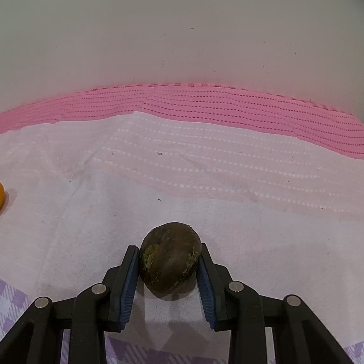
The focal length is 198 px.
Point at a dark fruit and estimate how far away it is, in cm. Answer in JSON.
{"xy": [170, 260], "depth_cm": 9.6}
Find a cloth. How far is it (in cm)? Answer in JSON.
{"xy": [200, 175], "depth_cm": 17.4}
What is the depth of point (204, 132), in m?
0.219
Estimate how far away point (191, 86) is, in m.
0.328
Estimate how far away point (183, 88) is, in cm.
32.0
